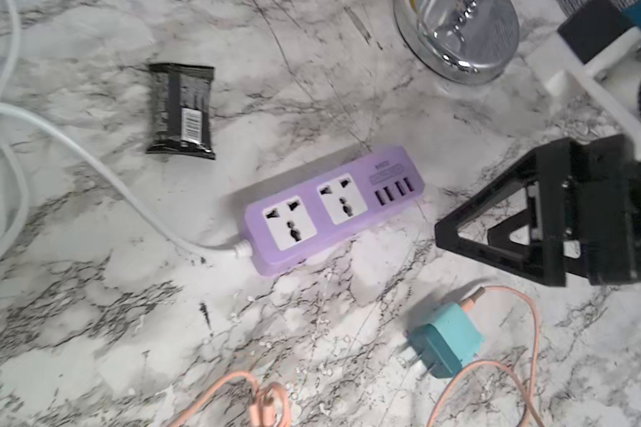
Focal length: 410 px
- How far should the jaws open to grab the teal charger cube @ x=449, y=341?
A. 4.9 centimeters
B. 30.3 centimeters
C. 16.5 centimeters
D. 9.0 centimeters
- A.
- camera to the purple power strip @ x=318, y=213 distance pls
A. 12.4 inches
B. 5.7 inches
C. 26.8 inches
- A.
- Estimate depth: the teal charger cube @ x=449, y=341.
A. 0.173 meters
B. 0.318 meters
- B.
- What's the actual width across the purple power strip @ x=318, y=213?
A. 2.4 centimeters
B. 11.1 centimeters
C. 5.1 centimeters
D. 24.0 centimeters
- C.
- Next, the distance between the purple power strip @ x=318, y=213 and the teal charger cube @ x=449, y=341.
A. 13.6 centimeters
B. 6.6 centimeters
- A.
